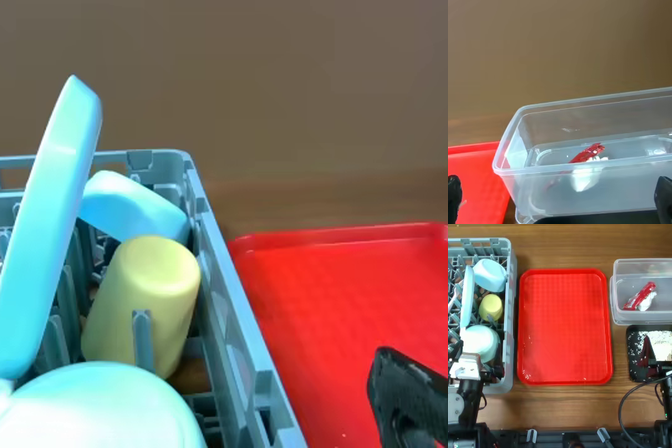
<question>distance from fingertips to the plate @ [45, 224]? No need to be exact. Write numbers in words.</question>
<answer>One hundred three millimetres</answer>
